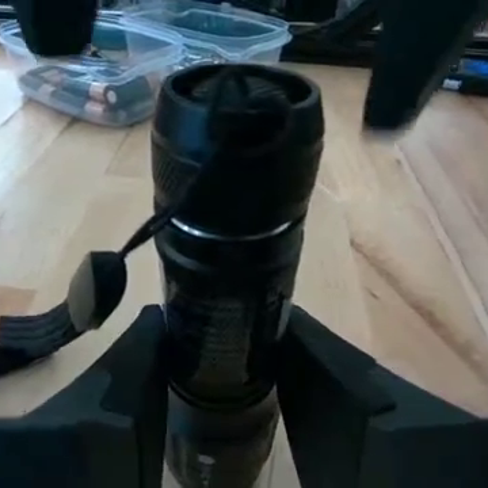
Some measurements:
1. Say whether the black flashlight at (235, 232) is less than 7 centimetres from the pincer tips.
Yes
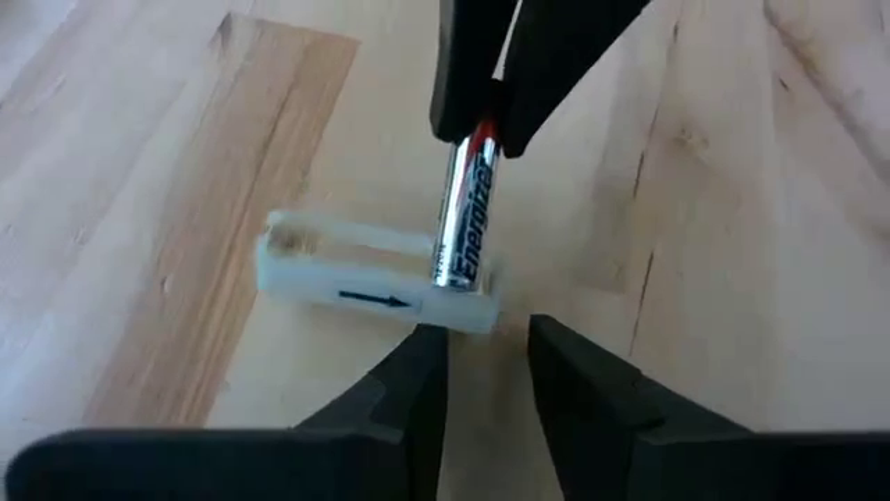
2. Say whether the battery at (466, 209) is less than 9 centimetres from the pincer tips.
Yes
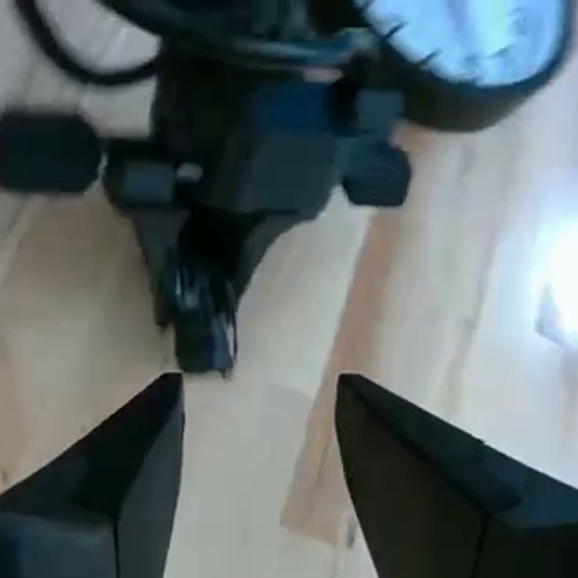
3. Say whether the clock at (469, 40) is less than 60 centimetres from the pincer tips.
Yes
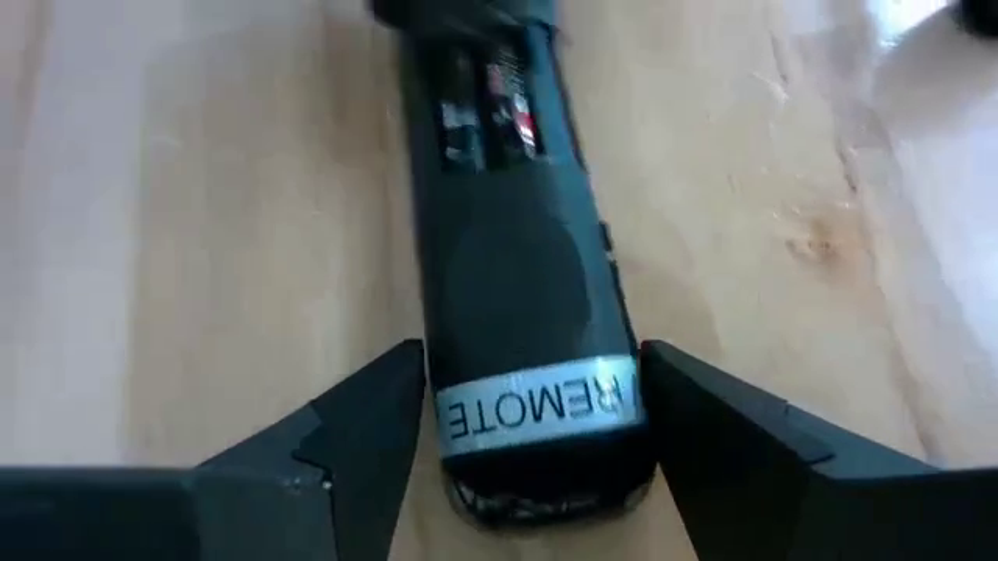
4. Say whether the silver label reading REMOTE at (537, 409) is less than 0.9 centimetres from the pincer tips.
No
